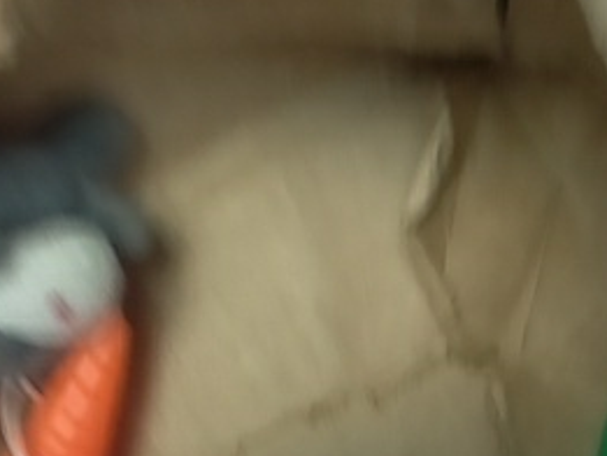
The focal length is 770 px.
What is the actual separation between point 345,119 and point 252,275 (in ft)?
0.164

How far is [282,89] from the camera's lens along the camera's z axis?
0.215m

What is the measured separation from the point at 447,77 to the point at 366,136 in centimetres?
2.8

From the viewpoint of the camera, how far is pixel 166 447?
0.200m

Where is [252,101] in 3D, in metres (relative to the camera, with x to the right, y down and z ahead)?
(-0.014, -0.035, 0.214)

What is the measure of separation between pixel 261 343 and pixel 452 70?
3.62 inches

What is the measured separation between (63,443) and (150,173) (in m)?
0.073

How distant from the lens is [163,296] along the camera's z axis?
20.6 centimetres

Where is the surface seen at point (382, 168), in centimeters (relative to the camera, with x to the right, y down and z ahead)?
(2.2, -1.6, 21.2)

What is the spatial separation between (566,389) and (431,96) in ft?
0.292

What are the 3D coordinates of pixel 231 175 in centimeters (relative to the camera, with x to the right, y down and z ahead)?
(-2.0, -1.4, 21.1)

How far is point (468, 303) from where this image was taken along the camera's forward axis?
20.7 cm

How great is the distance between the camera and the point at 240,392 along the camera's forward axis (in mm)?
203

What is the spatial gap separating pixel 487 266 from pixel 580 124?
4.9 centimetres

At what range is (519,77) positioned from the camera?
215 mm

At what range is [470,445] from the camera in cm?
20.1

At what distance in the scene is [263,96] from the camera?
214 mm

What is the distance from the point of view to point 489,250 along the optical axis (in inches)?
8.21
